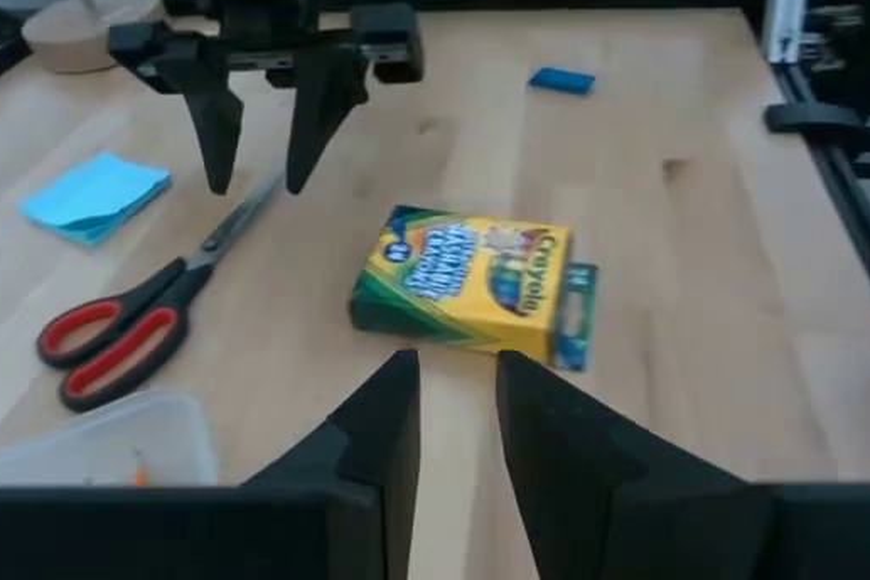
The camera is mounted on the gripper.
I'm curious how long the crayon box is.
1) 35 millimeters
2) 65 millimeters
3) 119 millimeters
=> 3
Looking at this photo, what's the depth of the crayon box?
1) 148 millimeters
2) 82 millimeters
3) 489 millimeters
4) 269 millimeters
=> 4
